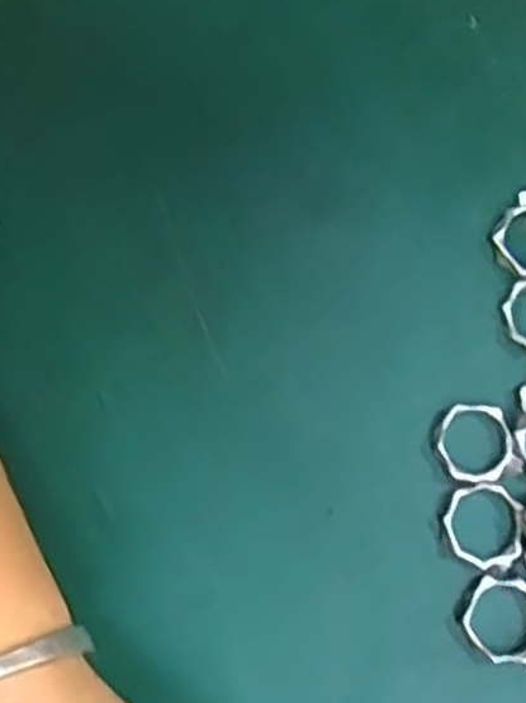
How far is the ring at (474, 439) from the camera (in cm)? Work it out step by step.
Edge pixels: (435, 444), (513, 444)
Real size ~ 2.1 cm
Apparent size = 513 - 435 = 78 px
Focal length ~ 910 px
Depth = focal length * real size / apparent size = 910 * 2.1 / 78 = 24.5 cm
